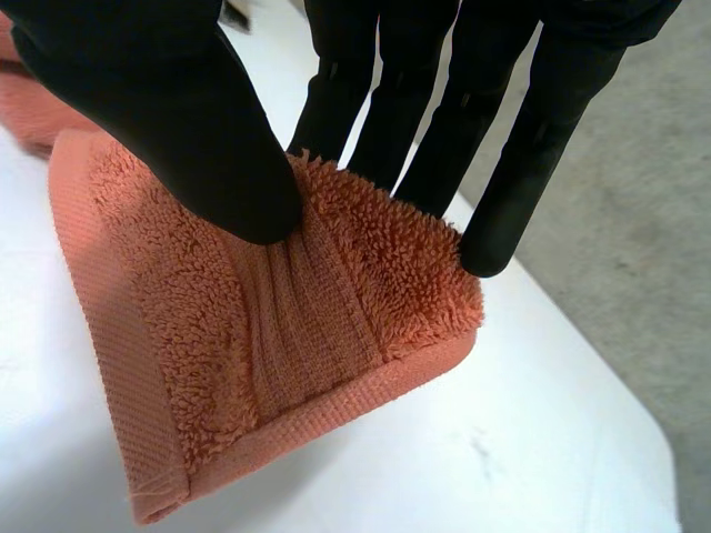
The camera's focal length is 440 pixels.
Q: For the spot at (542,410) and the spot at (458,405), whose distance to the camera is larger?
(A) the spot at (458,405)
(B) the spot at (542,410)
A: B
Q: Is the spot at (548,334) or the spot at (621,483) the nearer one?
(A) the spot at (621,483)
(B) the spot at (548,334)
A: A
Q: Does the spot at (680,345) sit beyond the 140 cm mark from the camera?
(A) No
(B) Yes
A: A
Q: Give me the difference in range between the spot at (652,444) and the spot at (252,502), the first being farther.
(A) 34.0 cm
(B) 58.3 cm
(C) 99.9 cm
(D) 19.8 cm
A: A
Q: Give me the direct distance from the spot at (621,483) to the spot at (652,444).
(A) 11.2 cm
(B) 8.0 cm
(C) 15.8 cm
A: C
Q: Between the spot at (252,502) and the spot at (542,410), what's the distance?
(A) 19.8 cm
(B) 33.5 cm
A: B
